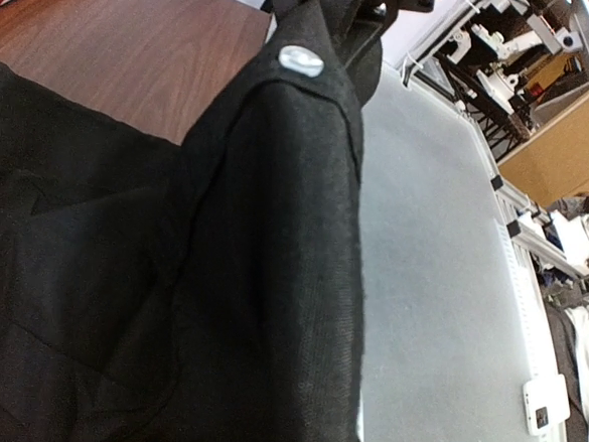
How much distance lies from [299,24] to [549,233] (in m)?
0.862

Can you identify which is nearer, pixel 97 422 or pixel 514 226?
pixel 97 422

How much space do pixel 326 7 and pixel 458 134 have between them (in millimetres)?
632

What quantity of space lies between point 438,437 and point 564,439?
0.356 metres

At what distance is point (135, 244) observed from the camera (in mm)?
202

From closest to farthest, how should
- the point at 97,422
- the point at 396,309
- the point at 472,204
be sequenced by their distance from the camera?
the point at 97,422, the point at 396,309, the point at 472,204

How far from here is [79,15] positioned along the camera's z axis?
0.306 metres

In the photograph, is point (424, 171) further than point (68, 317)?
Yes

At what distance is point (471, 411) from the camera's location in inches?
11.48

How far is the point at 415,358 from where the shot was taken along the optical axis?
292mm

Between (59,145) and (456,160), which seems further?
(456,160)

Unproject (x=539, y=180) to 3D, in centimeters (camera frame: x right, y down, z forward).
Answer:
(182.1, -32.3, 206.5)

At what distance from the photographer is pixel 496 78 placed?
3.255 feet

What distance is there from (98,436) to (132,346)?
5.5cm

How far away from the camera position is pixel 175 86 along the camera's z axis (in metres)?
0.322

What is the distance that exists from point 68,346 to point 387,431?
0.809 ft

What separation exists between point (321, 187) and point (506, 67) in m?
1.287

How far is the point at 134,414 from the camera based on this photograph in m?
0.144

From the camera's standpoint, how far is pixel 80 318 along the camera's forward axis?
0.165 meters

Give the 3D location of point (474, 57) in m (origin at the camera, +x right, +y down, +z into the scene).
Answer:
(0.612, -0.573, 0.964)

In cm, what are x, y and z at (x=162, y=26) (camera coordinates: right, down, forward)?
(-17.1, -24.8, 36.4)

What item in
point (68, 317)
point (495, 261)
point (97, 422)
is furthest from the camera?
point (495, 261)

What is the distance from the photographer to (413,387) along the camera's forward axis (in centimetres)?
27.4
